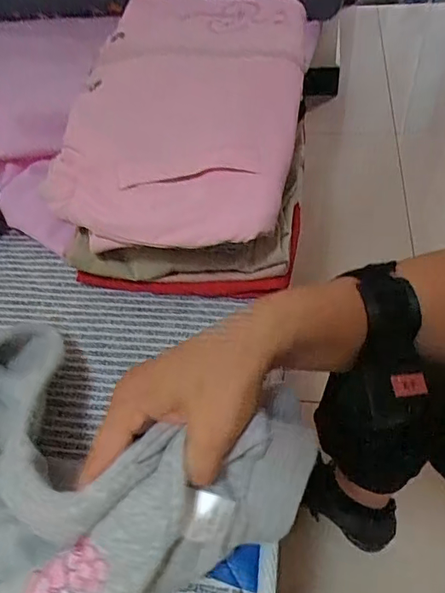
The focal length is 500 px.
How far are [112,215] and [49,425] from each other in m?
0.171

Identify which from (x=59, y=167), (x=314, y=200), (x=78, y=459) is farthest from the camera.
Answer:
(x=314, y=200)

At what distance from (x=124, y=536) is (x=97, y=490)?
0.085ft

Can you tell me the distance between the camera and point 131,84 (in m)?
0.493

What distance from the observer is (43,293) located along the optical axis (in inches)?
19.23

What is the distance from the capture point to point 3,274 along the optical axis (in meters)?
0.509

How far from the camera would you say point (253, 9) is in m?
0.551

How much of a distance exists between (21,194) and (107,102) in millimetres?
143

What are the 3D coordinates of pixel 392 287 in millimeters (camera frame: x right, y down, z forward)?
(103, -5, 305)

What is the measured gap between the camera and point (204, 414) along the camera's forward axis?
25.4cm

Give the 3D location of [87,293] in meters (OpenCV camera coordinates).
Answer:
(-0.129, -0.003, 0.482)

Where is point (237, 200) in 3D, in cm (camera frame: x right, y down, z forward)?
(1.1, -7.3, 38.4)

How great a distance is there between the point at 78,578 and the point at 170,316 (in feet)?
0.769

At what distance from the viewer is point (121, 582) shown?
24.7 cm

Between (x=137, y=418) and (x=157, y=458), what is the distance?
23 millimetres

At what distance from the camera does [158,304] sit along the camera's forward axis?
46.2 centimetres

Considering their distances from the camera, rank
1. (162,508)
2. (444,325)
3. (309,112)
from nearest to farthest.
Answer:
(162,508) < (444,325) < (309,112)

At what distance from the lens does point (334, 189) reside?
5.270 feet

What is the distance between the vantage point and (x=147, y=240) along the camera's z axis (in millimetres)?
391

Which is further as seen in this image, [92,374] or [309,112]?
[309,112]

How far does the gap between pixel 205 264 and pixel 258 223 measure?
0.074m

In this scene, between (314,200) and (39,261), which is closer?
(39,261)

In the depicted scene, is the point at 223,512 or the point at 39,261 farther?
the point at 39,261
